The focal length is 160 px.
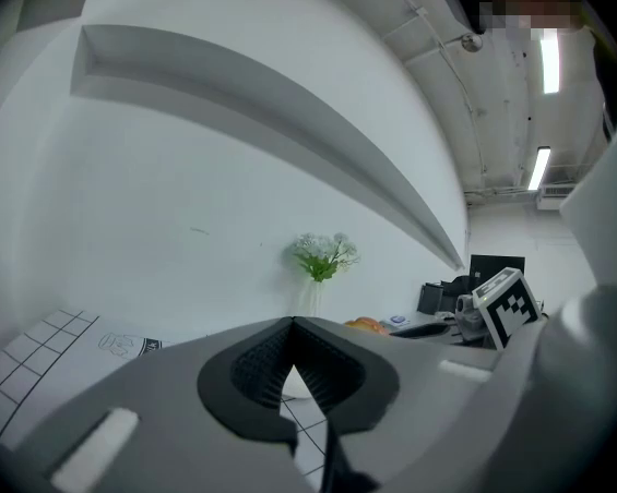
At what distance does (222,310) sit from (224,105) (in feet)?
1.937

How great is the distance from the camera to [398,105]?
27.11 inches

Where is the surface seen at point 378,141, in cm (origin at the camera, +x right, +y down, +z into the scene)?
(26.4, -38.5, 52.4)

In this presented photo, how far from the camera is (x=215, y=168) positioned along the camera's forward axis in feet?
1.196

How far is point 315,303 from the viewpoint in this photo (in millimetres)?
487

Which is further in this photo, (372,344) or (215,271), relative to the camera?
(215,271)

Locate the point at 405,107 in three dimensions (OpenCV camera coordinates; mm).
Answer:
(630, -863, 767)

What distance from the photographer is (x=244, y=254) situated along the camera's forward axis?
43.4 cm

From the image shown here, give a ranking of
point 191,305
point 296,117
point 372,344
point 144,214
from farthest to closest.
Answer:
1. point 296,117
2. point 191,305
3. point 144,214
4. point 372,344

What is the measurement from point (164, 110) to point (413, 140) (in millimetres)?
1139

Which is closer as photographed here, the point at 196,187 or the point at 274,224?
the point at 196,187

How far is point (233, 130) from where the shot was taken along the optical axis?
0.375 metres

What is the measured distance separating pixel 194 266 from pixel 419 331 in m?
0.479

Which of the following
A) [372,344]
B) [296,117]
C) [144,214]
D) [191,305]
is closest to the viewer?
[372,344]

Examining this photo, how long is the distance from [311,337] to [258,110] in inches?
23.35

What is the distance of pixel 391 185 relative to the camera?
759mm

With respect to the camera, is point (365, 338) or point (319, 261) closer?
point (365, 338)

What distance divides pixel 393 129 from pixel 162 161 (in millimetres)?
883

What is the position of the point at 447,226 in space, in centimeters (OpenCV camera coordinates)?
(126.2, -17.1, 126.4)

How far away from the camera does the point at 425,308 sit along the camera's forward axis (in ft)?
4.078

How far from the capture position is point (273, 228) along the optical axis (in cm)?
48.1

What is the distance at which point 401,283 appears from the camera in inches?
40.47

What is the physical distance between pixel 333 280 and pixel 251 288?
1.059 ft
